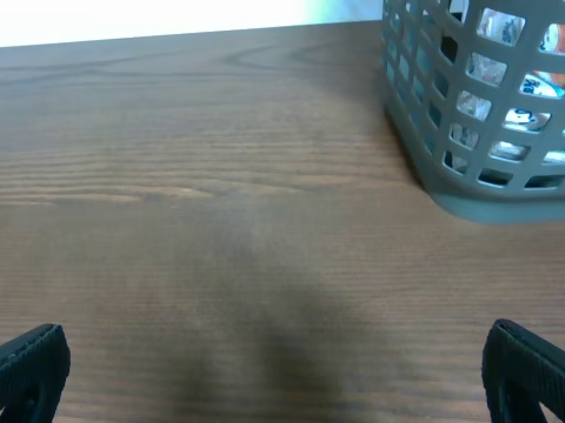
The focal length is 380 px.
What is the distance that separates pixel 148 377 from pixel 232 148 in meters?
0.217

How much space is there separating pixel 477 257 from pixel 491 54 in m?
0.136

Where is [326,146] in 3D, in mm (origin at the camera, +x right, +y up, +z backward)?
(41, 61, -364)

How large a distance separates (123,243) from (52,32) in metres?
0.440

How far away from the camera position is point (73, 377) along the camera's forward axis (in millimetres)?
213

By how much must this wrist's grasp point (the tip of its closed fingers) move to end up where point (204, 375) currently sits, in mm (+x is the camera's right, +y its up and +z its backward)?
(-36, -61, -123)

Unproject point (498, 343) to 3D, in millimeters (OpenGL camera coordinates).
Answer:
(47, -29, -87)

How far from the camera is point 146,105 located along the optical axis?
0.418 meters

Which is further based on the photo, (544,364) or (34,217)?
(34,217)

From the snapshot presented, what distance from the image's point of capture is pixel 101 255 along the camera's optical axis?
0.275 meters

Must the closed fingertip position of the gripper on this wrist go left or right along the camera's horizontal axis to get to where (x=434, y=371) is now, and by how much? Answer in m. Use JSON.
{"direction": "right", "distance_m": 0.095}

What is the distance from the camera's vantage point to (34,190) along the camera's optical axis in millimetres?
322

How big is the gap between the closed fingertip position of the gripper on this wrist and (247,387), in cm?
13.6

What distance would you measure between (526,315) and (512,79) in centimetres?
14.2

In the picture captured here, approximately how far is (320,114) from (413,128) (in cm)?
11.3

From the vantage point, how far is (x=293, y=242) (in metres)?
0.284

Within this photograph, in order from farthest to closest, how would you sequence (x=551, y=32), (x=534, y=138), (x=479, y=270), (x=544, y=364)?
(x=479, y=270) → (x=534, y=138) → (x=551, y=32) → (x=544, y=364)

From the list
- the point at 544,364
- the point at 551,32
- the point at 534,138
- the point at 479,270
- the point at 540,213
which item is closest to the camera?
the point at 544,364

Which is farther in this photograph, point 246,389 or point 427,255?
point 427,255

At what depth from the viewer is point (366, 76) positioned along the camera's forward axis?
17.82 inches

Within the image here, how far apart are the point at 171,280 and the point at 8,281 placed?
0.120m

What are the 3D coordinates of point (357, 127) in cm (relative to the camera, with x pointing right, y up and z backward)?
(7.3, 8.3, -38.5)

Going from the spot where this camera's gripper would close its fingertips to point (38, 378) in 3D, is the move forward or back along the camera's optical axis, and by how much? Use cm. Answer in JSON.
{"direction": "back", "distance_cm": 1.8}

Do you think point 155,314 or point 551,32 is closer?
point 551,32

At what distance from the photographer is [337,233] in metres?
0.291

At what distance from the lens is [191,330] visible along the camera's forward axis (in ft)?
0.774

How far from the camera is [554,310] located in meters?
0.250
